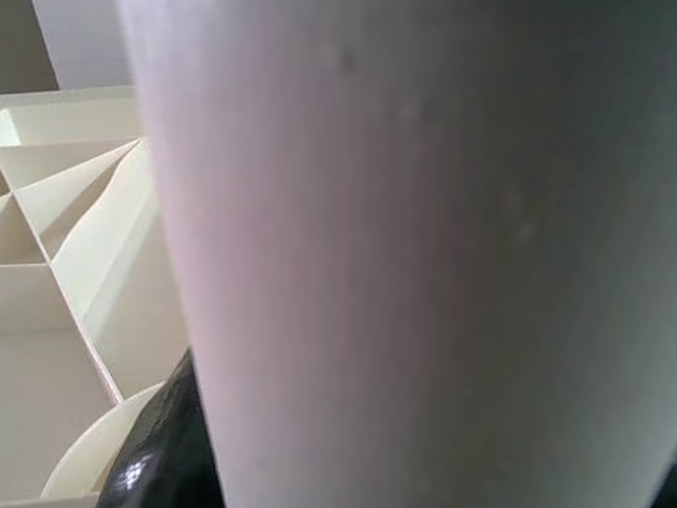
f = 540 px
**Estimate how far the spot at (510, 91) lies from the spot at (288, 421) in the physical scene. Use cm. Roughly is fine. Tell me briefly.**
Roughly 4 cm in a straight line.

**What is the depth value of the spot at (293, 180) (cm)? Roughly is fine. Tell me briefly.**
It's about 5 cm away.

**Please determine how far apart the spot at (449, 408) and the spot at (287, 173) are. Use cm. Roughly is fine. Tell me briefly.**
It's about 3 cm.

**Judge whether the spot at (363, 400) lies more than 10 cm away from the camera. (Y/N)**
N.

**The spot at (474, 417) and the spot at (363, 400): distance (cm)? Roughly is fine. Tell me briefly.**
I get 1 cm.

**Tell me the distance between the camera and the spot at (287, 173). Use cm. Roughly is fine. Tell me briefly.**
Maybe 5 cm.

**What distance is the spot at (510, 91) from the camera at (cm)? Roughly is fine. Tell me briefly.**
Depth: 4 cm.

